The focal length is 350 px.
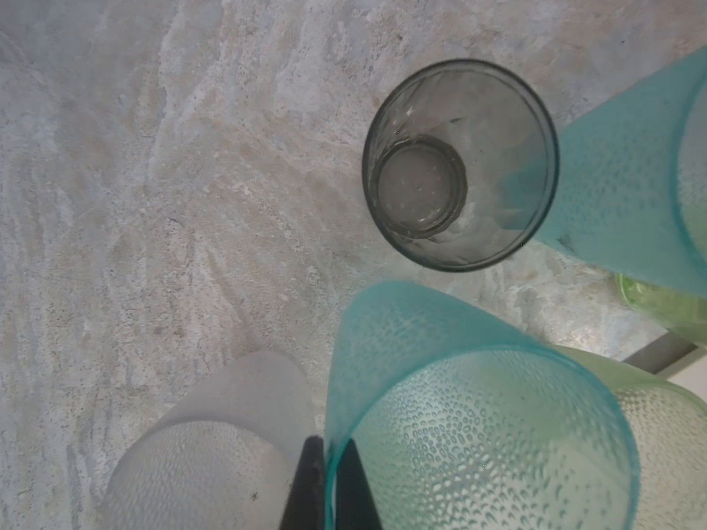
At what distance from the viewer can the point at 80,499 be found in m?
0.226

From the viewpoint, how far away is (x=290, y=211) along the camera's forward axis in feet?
0.689

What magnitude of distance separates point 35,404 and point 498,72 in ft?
1.028

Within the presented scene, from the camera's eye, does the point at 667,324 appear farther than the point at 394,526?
Yes

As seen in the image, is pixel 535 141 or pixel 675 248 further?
pixel 535 141

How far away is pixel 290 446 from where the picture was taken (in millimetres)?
128

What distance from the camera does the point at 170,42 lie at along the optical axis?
0.196 meters

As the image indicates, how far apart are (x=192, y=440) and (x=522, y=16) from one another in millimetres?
258

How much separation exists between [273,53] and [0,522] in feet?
1.111

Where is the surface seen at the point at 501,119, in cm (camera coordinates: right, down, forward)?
(6.2, -5.7, 14.9)

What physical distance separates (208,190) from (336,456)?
0.564ft

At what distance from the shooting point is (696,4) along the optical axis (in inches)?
8.06

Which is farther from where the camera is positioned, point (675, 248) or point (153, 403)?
point (153, 403)

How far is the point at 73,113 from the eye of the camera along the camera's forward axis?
199 millimetres

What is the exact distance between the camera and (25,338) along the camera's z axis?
0.213 m

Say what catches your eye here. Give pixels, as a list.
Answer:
- tall frosted teal tumbler (411, 335)

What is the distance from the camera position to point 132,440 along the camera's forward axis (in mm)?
223

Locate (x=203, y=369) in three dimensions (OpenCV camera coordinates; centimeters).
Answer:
(-9.6, 6.2, 21.9)
